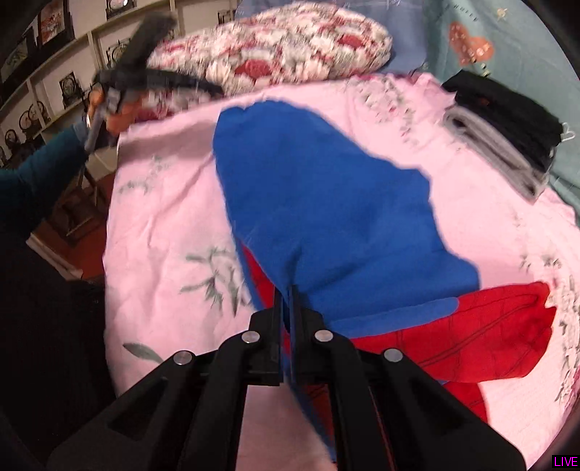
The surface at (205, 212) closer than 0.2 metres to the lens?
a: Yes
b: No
b
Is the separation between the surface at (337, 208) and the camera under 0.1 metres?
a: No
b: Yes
a
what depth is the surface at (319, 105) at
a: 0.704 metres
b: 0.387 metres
b
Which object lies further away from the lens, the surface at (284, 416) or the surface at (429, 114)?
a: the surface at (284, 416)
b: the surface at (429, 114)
b
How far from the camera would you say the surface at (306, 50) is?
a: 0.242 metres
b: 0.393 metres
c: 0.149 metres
b
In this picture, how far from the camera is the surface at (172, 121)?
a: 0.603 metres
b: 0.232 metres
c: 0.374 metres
c
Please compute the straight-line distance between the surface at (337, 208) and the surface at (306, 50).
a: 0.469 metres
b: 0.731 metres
a
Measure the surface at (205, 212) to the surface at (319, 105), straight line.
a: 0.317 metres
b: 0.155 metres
a
